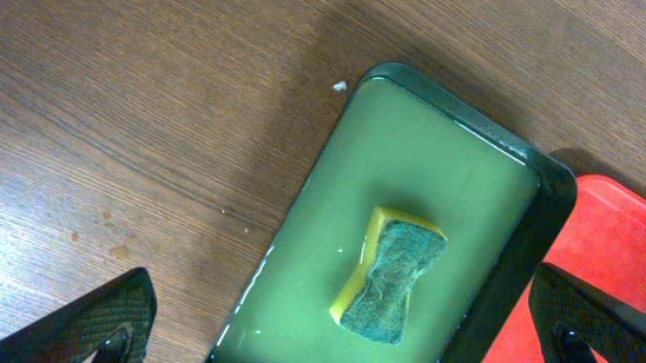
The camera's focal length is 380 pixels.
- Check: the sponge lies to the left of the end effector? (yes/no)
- no
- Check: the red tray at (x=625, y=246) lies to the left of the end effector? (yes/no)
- no
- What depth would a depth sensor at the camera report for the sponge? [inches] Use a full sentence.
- In this image, the depth of the sponge is roughly 10.9 inches.
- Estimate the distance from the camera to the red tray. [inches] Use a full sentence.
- The z-distance from the camera to the red tray is 13.5 inches.
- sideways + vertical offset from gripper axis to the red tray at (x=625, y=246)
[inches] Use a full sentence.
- To line the gripper up with the red tray at (x=625, y=246) in its own frame, it should move 10.0 inches right and 6.2 inches down.
